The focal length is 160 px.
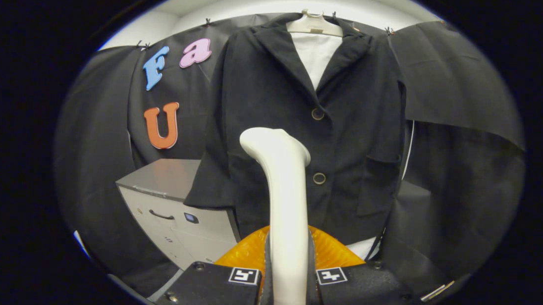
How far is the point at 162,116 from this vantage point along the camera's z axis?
0.759 m

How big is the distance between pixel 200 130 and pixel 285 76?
2.189 feet

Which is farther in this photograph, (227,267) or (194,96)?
(194,96)

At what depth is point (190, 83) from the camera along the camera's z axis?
70.9 centimetres

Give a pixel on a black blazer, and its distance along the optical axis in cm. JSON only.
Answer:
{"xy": [352, 131], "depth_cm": 26.4}

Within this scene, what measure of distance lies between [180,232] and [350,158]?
1.783 feet

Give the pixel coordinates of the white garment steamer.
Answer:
(283, 190)

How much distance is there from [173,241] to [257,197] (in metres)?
0.466

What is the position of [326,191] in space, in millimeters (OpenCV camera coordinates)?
(101, 83, 273)

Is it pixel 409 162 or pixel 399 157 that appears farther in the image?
pixel 409 162

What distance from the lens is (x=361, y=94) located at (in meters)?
0.254

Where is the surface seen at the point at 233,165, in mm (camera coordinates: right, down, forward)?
(-71, 27, 293)

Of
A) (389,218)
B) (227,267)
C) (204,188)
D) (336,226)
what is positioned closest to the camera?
(227,267)

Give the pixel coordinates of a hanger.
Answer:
(314,25)

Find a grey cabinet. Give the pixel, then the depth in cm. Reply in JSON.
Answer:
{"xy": [178, 215], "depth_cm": 36.1}

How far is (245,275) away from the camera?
0.053 m

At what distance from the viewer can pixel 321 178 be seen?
10.75 inches

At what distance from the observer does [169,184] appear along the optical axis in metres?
0.405

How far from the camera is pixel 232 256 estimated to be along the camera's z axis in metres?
0.076

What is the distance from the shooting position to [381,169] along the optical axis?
25.4cm

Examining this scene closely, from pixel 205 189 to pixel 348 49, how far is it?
0.462 m
